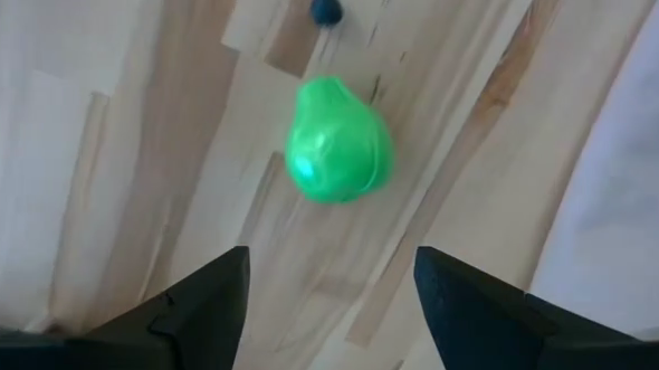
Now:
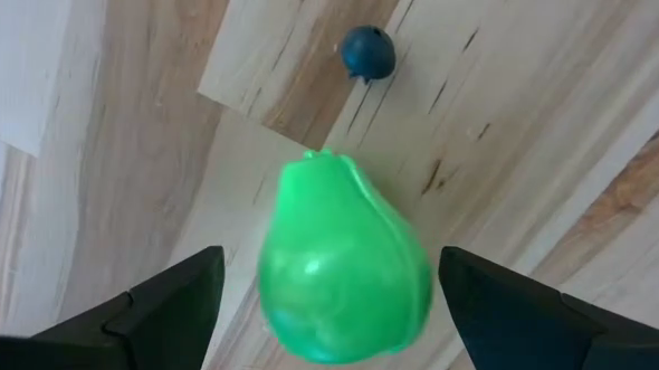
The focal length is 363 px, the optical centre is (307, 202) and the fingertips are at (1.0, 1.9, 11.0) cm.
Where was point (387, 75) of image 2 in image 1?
[339, 21]
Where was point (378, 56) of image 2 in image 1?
[332, 8]
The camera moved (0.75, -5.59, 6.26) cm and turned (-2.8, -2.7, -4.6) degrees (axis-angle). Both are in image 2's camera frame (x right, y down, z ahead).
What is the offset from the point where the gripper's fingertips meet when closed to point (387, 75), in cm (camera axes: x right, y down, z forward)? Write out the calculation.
Match in image 1: (339, 21)
Lens distortion: small
Without the rotation = (339, 21) rotated by (2.8, 2.7, 4.6) degrees = (373, 1)
Shift in y = 1 - 75 = -74 px
Pixels from centre = 1 - 202 = -201 px
Depth = (focal length * move down - pixels from centre * move ahead) / shift = (363 * (-5.59) - (-201) * 6.26) / (-74) = (-2029.17 - (-1258.26)) / (-74) = -770.91 / (-74) = 10.4 cm
Right of the camera = (x - centre x) * depth / focal length = (387 - 307) * 10.4 / 363 = 2.3 cm
Down from the camera = (y - centre y) * depth / focal length = (75 - 202) * 10.4 / 363 = -3.6 cm
Offset = (right, down, depth) - fingertips = (2.3, -3.6, 10.4) - (1.0, 1.9, 11.0) = (1.3, -5.5, -0.6) cm
Between the fingers? no
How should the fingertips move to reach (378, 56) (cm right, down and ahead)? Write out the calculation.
Match in image 1: (332, 8)
Lens distortion: small
Without the rotation = (332, 8) rotated by (2.8, 2.7, 4.6) degrees = (367, -13)
Shift in y = -13 - 56 = -69 px
Pixels from centre = -13 - 202 = -215 px
Depth = (focal length * move down - pixels from centre * move ahead) / shift = (363 * (-5.59) - (-215) * 6.26) / (-69) = (-2029.17 - (-1345.9)) / (-69) = -683.27 / (-69) = 9.9 cm
Right of the camera = (x - centre x) * depth / focal length = (378 - 307) * 9.9 / 363 = 1.9 cm
Down from the camera = (y - centre y) * depth / focal length = (56 - 202) * 9.9 / 363 = -4.0 cm
Offset = (right, down, depth) - fingertips = (1.9, -4.0, 9.9) - (1.0, 1.9, 11.0) = (0.9, -5.9, -1.1) cm
Between the fingers? no
